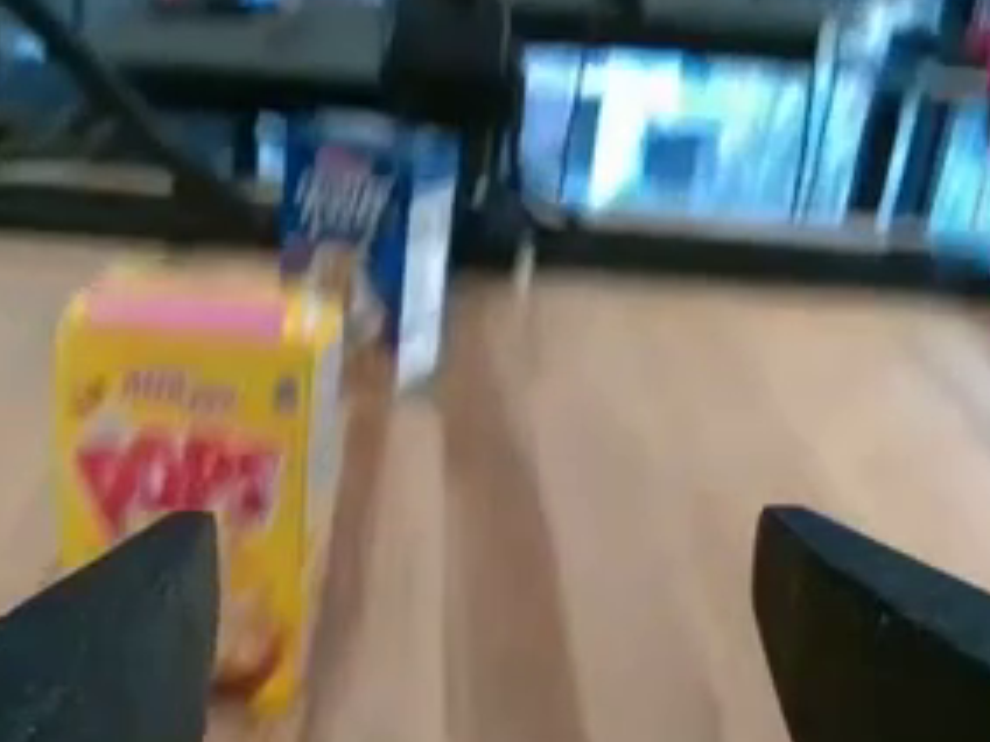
Q1. Swinging the camera left or right: which one points it more away from the yellow box at (197, 369)?
a. left b. right
A1. b. right

Q2. If the camera pans steadily, which direction, left or right, keeps the yellow box at (197, 369) in view the longest?
a. left b. right
A2. a. left

